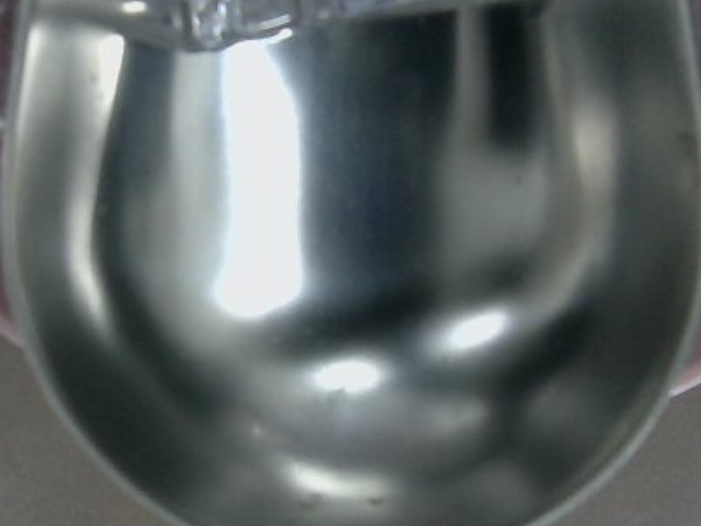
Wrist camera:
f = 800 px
**Question:** How far is the spot at (679, 337) from where the picture was taken?
**Answer:** Approximately 4.6 in

**Question:** Is the spot at (442, 107) at less than 2 in from the camera?
**Answer:** No

**Question:** Along the viewing direction, how far away is the spot at (246, 337)?
**Answer:** Approximately 4.7 in

**Question:** How far away does the spot at (541, 288) sit from the point where this was shot?
**Answer:** Approximately 4.8 in

**Question:** The spot at (635, 316) is how far from the camera?
**Answer:** Approximately 4.7 in

**Question:** Work out how far the spot at (152, 314) is from the camera's viewpoint.
**Answer:** Approximately 4.6 in

